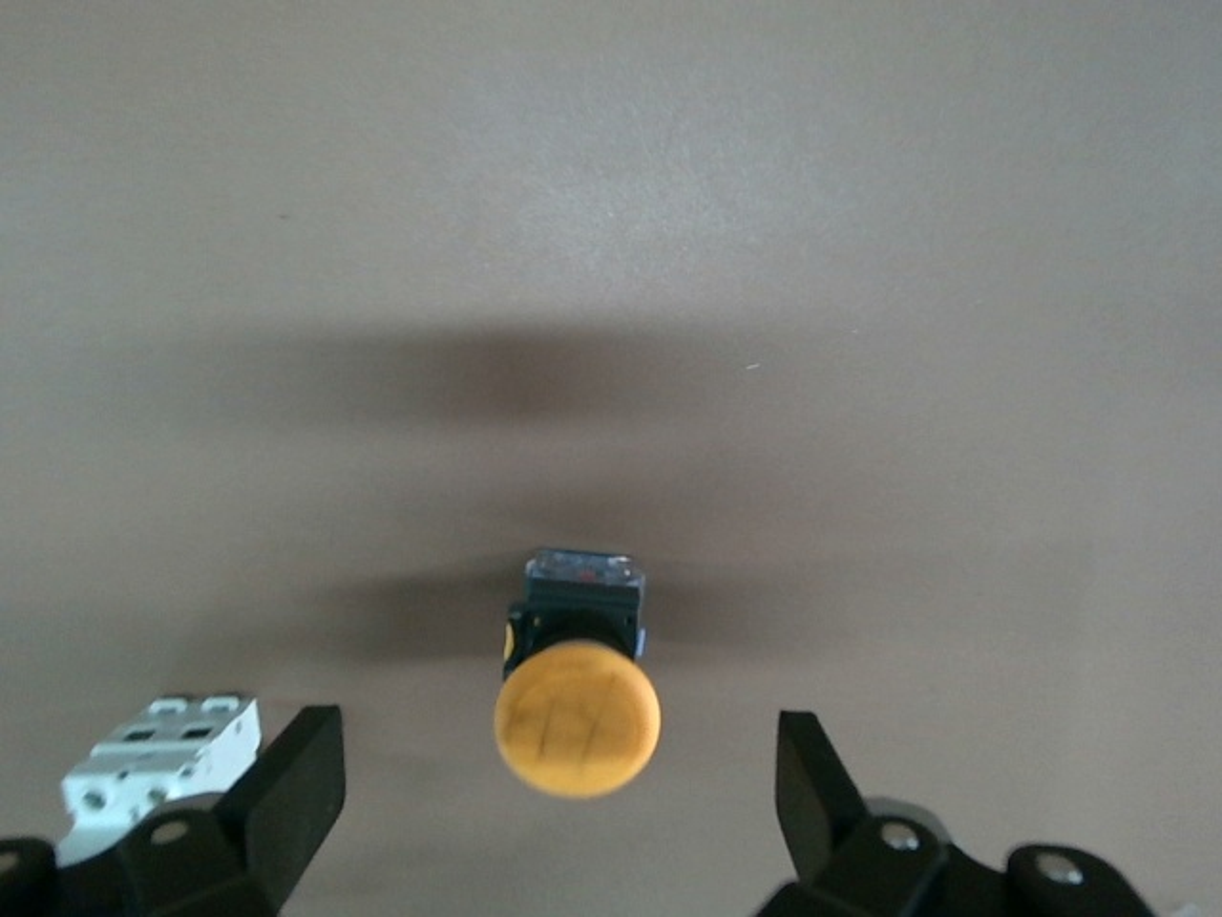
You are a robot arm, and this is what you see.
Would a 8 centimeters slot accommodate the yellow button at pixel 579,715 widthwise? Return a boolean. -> true
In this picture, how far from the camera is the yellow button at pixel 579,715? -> about 16.8 centimeters
